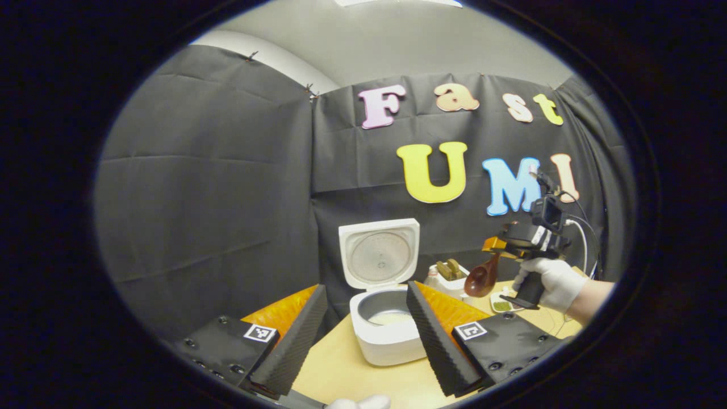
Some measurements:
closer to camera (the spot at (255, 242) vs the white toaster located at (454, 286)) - the white toaster located at (454, 286)
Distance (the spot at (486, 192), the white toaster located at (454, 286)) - 0.53 m
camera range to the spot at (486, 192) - 0.73 m
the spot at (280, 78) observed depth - 0.77 m
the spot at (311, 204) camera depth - 1.01 m
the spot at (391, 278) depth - 0.59 m
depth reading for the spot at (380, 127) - 0.92 m
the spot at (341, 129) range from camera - 0.99 m
